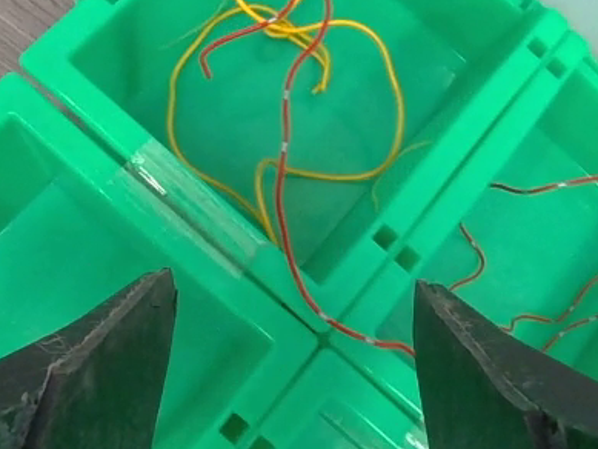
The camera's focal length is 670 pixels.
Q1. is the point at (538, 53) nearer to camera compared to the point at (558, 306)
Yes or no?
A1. yes

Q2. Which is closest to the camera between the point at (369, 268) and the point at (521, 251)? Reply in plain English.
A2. The point at (369, 268) is closer to the camera.

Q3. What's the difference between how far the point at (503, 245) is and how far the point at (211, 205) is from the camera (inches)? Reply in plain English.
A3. Around 4.1 inches, I think.

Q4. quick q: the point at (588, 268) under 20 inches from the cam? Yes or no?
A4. yes

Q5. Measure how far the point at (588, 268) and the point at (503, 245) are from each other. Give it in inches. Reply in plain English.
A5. About 1.7 inches, straight-line.

